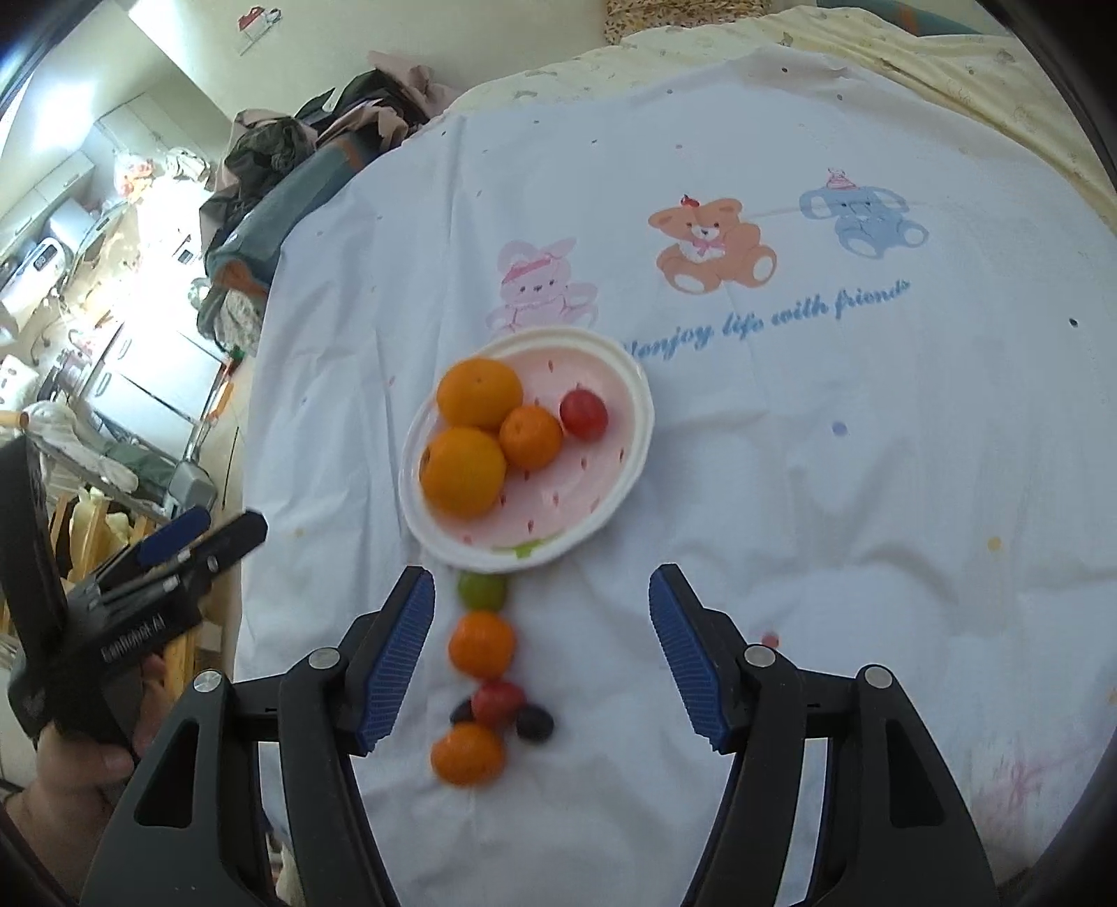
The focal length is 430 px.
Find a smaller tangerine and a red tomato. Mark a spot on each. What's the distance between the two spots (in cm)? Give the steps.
Smaller tangerine: at (530, 437), depth ≈ 29.0 cm
Red tomato: at (583, 414), depth ≈ 28.9 cm
Gap across the image ≈ 3.9 cm
Depth gap = 29.0 - 28.9 = 0.1 cm
Distance = sqrt(gap across the image^2 + depth gap^2) = sqrt(3.9^2 + 0.1^2) = 3.9 cm
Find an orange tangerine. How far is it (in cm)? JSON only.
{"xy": [482, 645], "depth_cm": 23.3}
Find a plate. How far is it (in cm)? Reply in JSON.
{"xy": [632, 446], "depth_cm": 26.6}
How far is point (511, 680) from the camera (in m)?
0.240
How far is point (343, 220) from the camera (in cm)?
53.0
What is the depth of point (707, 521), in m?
0.235
